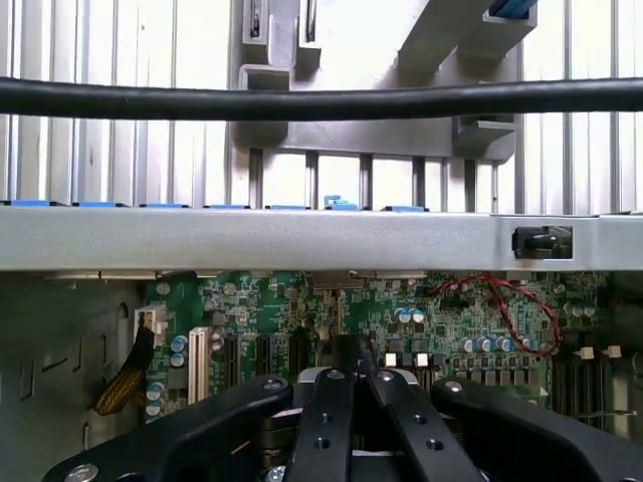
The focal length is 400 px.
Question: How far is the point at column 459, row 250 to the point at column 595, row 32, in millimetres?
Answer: Close to 318 millimetres.

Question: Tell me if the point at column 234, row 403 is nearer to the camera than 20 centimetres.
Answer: yes

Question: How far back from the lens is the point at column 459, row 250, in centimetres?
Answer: Depth: 11.4 centimetres.

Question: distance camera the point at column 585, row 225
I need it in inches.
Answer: Looks like 4.7 inches.

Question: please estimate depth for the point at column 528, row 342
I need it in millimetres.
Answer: I'd estimate 267 millimetres.

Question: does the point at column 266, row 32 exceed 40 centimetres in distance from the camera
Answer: no

